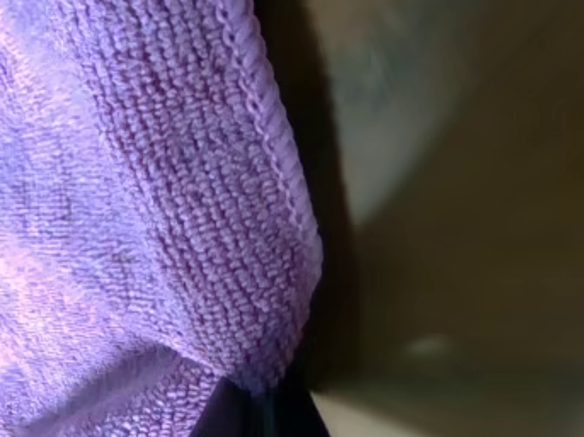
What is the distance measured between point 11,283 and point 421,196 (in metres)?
0.110

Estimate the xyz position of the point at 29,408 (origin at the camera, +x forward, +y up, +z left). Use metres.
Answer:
(0.159, -0.056, 0.077)

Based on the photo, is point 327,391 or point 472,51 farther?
point 327,391

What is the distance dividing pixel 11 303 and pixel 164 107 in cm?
8.8

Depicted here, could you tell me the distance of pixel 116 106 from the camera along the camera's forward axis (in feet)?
0.284

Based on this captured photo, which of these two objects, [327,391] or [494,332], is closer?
[494,332]

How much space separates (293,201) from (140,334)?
0.051 meters

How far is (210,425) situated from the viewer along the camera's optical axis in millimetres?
72

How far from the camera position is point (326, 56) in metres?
0.073

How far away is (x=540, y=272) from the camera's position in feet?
0.228

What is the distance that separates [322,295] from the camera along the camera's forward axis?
0.090 metres

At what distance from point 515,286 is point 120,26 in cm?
6.7

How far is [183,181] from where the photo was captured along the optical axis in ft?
0.287

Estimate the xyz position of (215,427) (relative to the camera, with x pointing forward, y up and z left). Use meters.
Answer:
(0.072, -0.027, 0.010)

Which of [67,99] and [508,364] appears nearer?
[508,364]

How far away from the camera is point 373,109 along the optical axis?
0.072 meters

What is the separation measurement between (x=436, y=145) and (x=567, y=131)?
0.048 ft

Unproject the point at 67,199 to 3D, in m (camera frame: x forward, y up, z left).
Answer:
(0.109, 0.004, 0.046)

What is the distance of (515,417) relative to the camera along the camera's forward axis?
80 mm

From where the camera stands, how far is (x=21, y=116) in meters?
0.109
